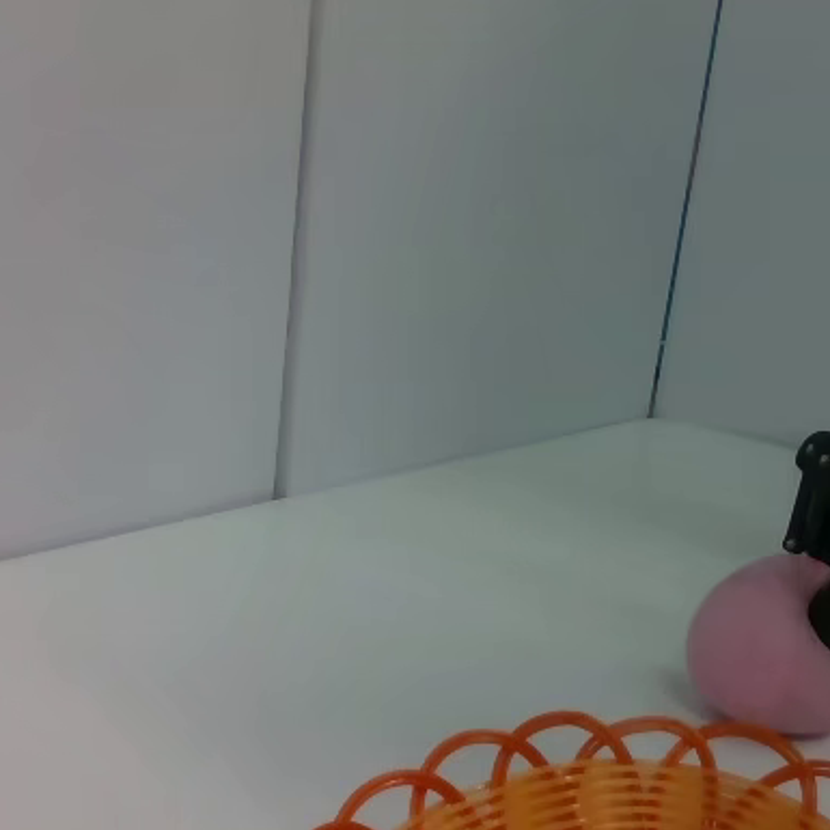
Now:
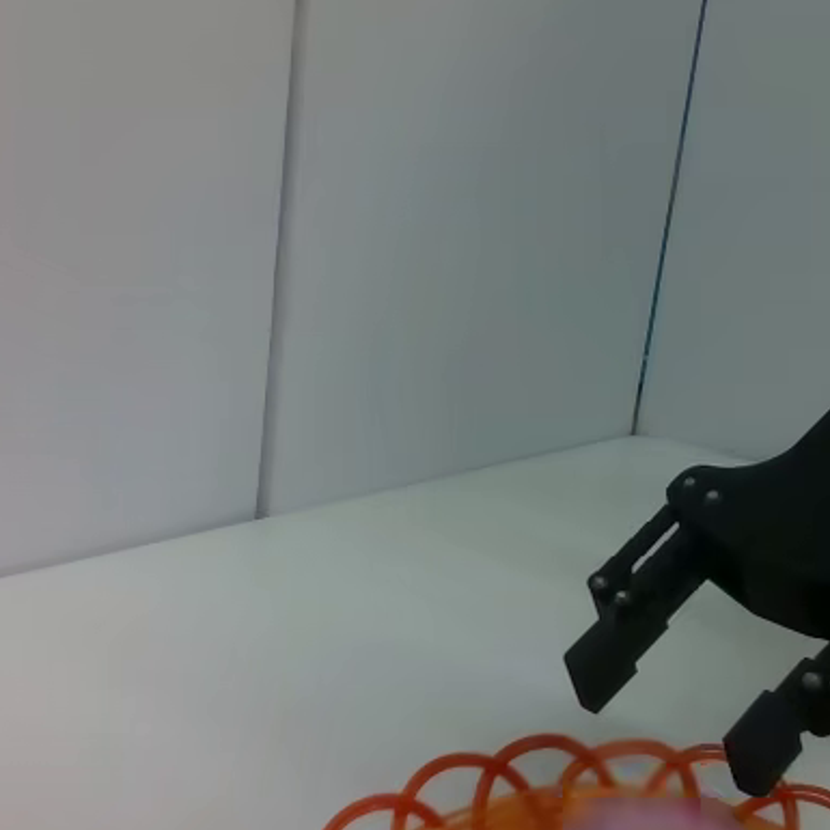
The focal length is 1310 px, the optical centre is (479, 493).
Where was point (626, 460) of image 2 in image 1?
[647, 442]
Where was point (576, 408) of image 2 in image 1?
[592, 390]
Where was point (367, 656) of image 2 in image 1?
[385, 636]
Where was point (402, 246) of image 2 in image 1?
[418, 228]
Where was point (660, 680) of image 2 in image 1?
[678, 663]
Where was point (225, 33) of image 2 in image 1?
[241, 13]
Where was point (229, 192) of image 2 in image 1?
[246, 173]
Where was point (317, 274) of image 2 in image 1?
[334, 256]
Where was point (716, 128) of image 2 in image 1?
[734, 108]
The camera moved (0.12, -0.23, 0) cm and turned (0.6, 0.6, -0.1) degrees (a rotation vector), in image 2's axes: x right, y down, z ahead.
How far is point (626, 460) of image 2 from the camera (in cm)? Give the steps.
In image 1: (647, 442)
Lens distortion: small
Corrected for the turn = (647, 442) rotated by (-0.6, -0.6, 0.1) degrees = (633, 456)
Parallax in x = 633 - 626 = 7 px, too small to triangulate
Estimated depth ≈ 85.0 cm
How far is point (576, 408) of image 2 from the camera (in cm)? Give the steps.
In image 1: (592, 390)
Lens distortion: small
Corrected for the turn = (592, 390) rotated by (-0.6, -0.6, 0.1) degrees = (578, 404)
Parallax in y = 404 - 408 = -4 px, too small to triangulate
Estimated depth ≈ 84.7 cm
